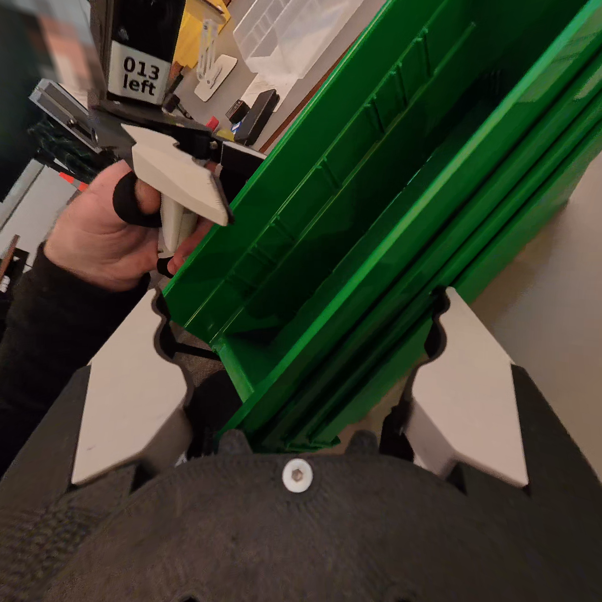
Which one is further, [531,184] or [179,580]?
[531,184]

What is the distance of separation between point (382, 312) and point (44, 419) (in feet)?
0.368

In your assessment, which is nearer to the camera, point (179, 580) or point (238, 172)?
point (179, 580)

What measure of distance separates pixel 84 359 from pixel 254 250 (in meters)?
0.222

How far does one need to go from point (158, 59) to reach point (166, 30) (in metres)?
0.017

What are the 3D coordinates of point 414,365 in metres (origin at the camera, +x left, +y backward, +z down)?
(-0.089, -0.199, 0.051)

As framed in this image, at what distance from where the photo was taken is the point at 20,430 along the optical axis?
0.252m

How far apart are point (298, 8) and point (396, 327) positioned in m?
0.640

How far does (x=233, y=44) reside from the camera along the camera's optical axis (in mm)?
920

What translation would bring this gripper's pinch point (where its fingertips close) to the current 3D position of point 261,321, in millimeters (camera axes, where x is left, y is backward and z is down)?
(33, -56, 32)

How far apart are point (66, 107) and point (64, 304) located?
1665 mm

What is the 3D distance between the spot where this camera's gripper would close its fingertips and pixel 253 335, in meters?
0.084

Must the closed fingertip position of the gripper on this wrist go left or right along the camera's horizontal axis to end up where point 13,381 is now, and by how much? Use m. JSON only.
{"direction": "left", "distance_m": 0.270}

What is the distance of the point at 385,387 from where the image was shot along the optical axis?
0.183m

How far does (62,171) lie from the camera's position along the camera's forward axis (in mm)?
2671

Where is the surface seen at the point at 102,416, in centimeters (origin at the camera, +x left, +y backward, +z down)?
(5.0, -6.3, 2.9)

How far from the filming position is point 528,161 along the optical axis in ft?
0.353

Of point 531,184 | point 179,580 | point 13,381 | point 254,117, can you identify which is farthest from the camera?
point 254,117

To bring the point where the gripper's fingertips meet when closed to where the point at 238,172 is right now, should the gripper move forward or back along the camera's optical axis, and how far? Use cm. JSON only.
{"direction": "forward", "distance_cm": 4.8}

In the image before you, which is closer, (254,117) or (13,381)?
(13,381)

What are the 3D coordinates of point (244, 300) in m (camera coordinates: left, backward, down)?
(0.043, -0.191, 0.000)

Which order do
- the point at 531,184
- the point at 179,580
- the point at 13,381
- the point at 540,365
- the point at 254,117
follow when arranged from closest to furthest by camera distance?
the point at 179,580 → the point at 531,184 → the point at 540,365 → the point at 13,381 → the point at 254,117

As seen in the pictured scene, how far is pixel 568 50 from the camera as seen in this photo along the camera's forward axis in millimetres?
84

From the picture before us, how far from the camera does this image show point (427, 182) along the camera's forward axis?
0.640 ft

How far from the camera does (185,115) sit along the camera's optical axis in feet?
3.091

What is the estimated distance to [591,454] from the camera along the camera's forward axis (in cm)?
15.9

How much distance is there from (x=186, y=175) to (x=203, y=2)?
2.976 feet
